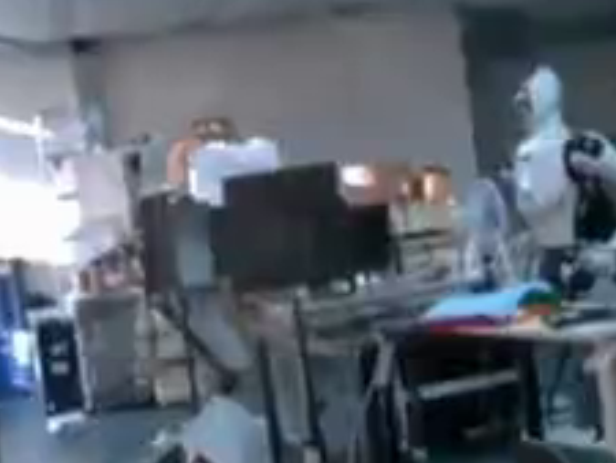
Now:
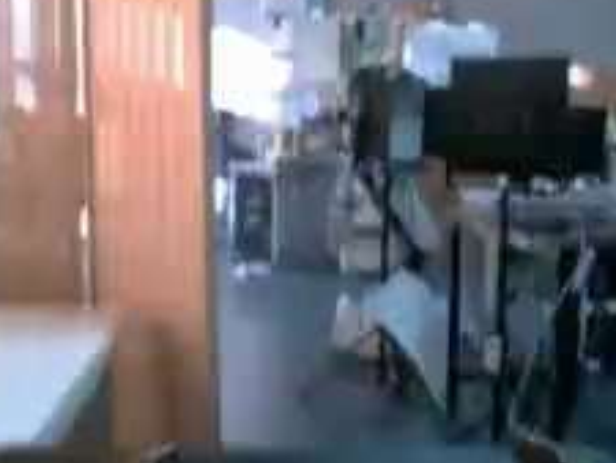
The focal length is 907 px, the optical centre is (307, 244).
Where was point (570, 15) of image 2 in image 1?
[345, 122]
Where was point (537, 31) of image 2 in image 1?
[318, 140]
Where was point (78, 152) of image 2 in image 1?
out of view
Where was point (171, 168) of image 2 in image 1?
out of view
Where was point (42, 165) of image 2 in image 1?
out of view
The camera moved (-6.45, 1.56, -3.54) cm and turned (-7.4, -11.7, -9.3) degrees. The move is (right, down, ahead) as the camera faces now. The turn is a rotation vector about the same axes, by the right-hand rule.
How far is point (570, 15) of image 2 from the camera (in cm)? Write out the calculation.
Match in image 1: (345, 122)
Lens distortion: small
Without the rotation = (345, 122) rotated by (7.4, 11.7, 9.3) degrees = (568, 18)
Parallax in y = 18 - 15 = 3 px, too small to triangulate
Depth ~ 725.8 cm
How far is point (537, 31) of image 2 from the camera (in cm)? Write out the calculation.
Match in image 1: (318, 140)
Lens distortion: small
Without the rotation = (318, 140) rotated by (7.4, 11.7, 9.3) degrees = (536, 33)
Parallax in y = 33 - 31 = 2 px, too small to triangulate
Depth ~ 731.0 cm
